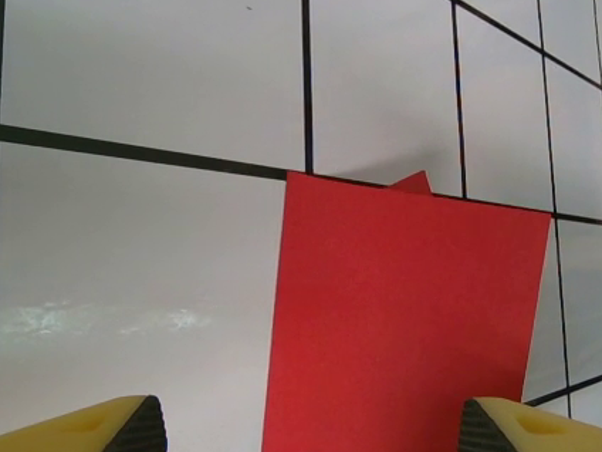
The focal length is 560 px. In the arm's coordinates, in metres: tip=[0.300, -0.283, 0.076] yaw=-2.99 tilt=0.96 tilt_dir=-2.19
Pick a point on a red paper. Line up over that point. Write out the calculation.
Red paper: pixel (406, 299)
Going straight down, the gripper lands at: (122, 385)
Error right in the picture ≈ 0.098 m
Error up in the picture ≈ 0.024 m
Picture right, in the arm's axes = (cos(yaw), sin(yaw)) = (cos(-2.99), sin(-2.99)) = (-0.989, -0.151)
Picture up, in the arm's axes = (-sin(yaw), cos(yaw)) = (0.151, -0.989)
Move = error right · picture right + error up · picture up = 0.098 · (-0.989, -0.151) + 0.024 · (0.151, -0.989) = (-0.093, -0.039) m
Goal = tip + move = (0.300, -0.283) + (-0.093, -0.039) = (0.207, -0.322) m
Length of the move = √((-0.093)² + (-0.039)²) = 0.101 m
Already lined up (within 0.02 m)? 0.101 ≥ 0.02, so no
